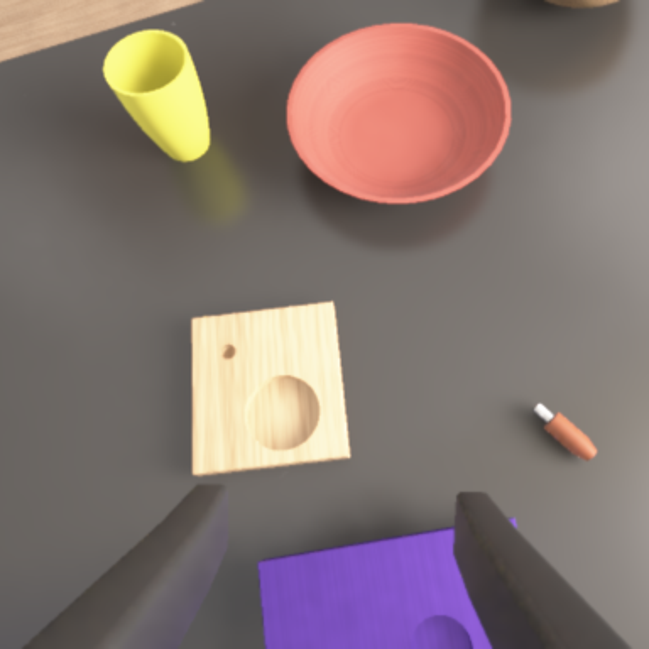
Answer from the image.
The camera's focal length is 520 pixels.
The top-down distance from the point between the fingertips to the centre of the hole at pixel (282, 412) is 2.7 inches.
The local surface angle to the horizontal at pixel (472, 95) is 41°.
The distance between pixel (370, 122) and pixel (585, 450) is 9.6 inches.
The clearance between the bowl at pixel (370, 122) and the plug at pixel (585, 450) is 5.0 inches.
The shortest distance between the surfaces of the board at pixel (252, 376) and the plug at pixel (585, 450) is 4.0 inches.
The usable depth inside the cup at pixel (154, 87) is 2.6 inches.
